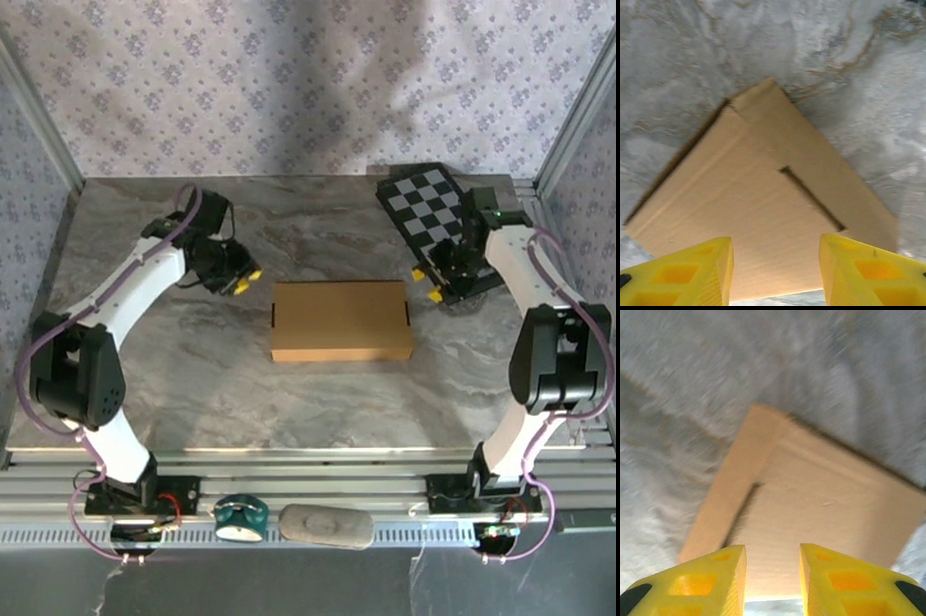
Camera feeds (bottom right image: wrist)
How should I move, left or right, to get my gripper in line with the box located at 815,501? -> right
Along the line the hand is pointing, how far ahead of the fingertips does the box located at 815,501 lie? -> 4.3 inches
